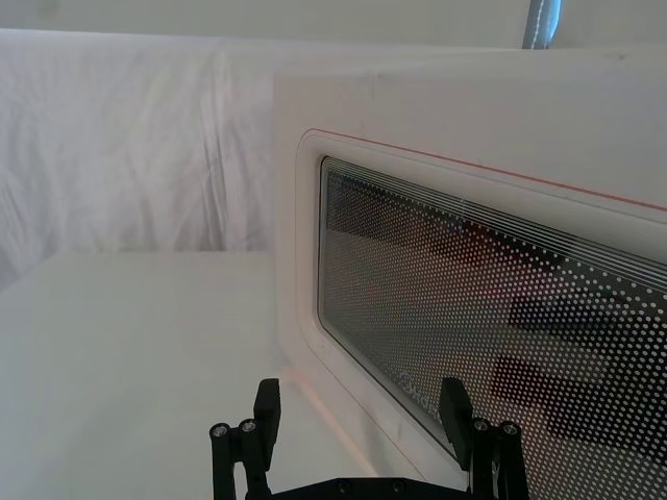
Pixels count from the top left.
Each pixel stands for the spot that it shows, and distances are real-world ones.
Report the point-to-point distance between the spot at (618,32) and the spot at (285,416). about 104.6 cm
Measure how far the spot at (246,117) and the spot at (452,18) are from each other. about 50.8 cm
Where along the depth axis is the spot at (452,18), counting from the camera? about 83.9 cm
For this image, determine the depth of the spot at (246,117). about 63.2 cm
Given the spot at (618,32) and the spot at (36,17), return the one closer to the camera. the spot at (36,17)
I need to know which of the spot at (121,322) and the spot at (543,19) is farther from the camera. the spot at (543,19)
How far is the spot at (285,416) from where the picture was taken? about 32.6 cm
Estimate the true distance between the spot at (36,17) and the spot at (121,322). about 66.4 cm
